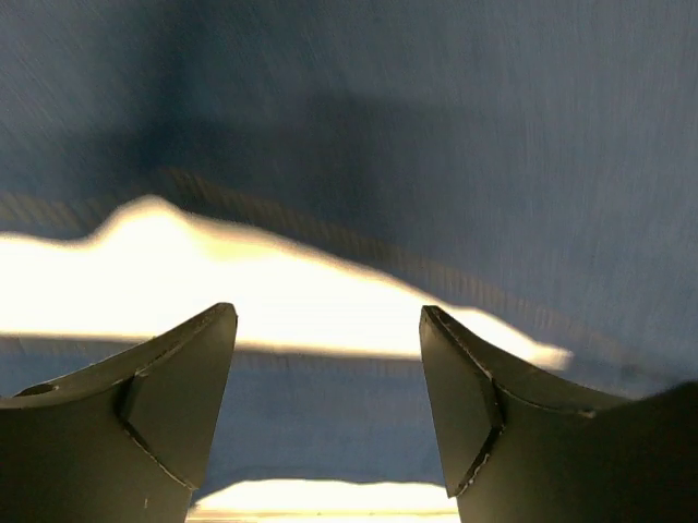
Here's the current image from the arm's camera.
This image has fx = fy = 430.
### What distance separates pixel (333,61) from the camera? [mm] Roughly is fine. Spell it out.
One hundred twenty-seven millimetres.

### Depth of pixel (470,126) from the viewer? [mm] Roughly is fine. Spell it out.
One hundred forty-four millimetres.

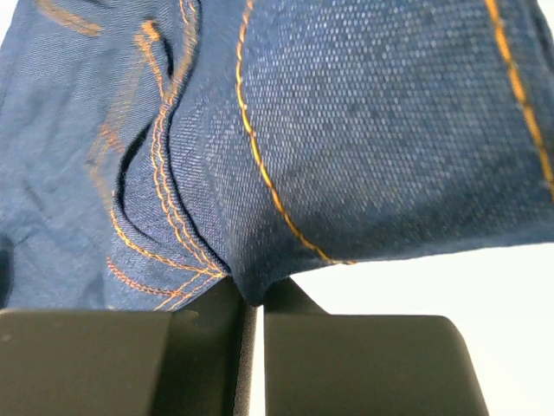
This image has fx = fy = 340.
### What distance separates pixel (293,353) from the camera? [mm] Roughly is fine. Spell it out.
Thirty-one millimetres.

### Depth of pixel (473,403) from the viewer? [mm] Roughly is fine. Spell it out.
Twenty-nine millimetres.

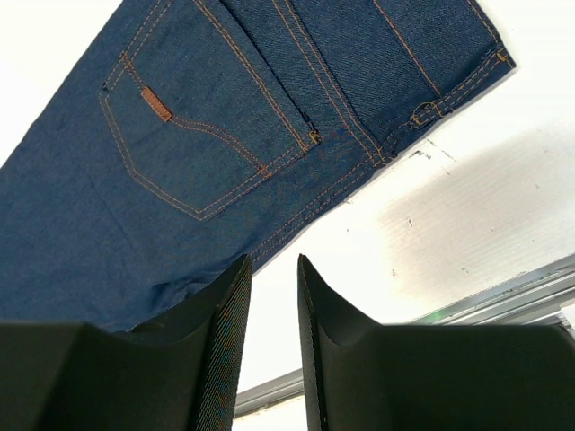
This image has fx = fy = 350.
### What distance separates pixel (203,333) from the camera? [mm] Roughly is fine. Spell it out.
Seventy-one millimetres.

### Depth of pixel (491,109) from the viewer? [mm] Roughly is fine. Spell it out.
Two hundred thirty-three millimetres.

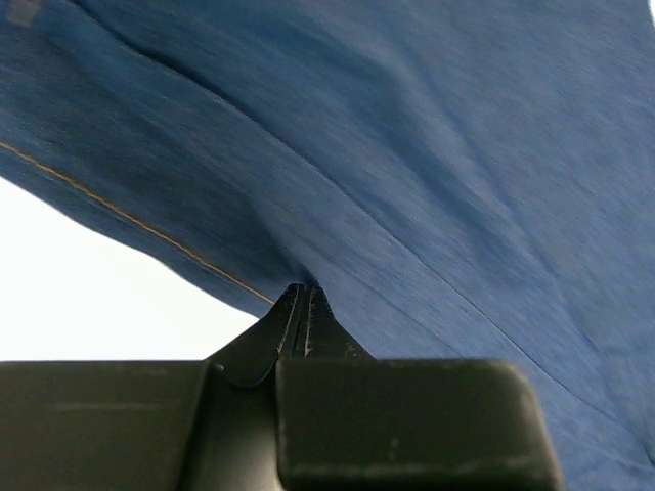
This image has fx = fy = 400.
### What distance separates pixel (165,266) from the camera? [mm] Roughly is fine. Spell it out.
One hundred forty-five millimetres.

### Depth of pixel (486,125) from the viewer? [mm] Roughly is fine. Spell it out.
One hundred twenty-six millimetres.

